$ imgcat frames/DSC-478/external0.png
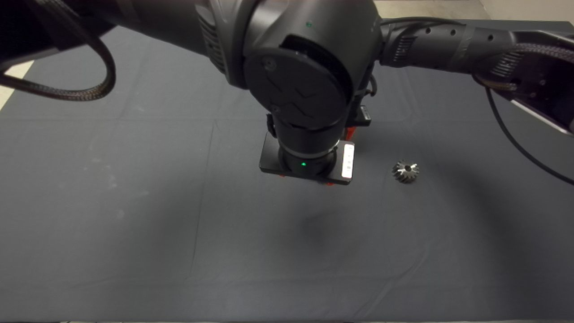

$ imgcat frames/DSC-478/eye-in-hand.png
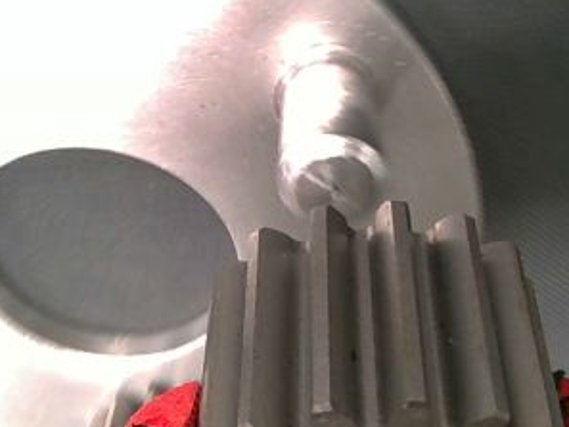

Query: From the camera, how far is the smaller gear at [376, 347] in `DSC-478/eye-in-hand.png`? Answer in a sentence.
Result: The camera depth at the smaller gear at [376, 347] in `DSC-478/eye-in-hand.png` is 7.6 cm.
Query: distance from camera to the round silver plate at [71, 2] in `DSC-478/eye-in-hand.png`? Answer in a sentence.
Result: Relative to the camera, the round silver plate at [71, 2] in `DSC-478/eye-in-hand.png` sits at a depth of 10.7 cm.
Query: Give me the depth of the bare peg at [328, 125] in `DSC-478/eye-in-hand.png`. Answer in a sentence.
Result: The bare peg at [328, 125] in `DSC-478/eye-in-hand.png` lies at roughly 9.8 cm from the camera.
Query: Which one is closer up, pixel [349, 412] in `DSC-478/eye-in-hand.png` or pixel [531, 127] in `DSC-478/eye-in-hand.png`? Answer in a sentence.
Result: Looking at pixel [349, 412] in `DSC-478/eye-in-hand.png` and pixel [531, 127] in `DSC-478/eye-in-hand.png`, what sits nearer the lens is pixel [349, 412] in `DSC-478/eye-in-hand.png`.
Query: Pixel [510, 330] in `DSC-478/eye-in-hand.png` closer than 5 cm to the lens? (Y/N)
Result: N
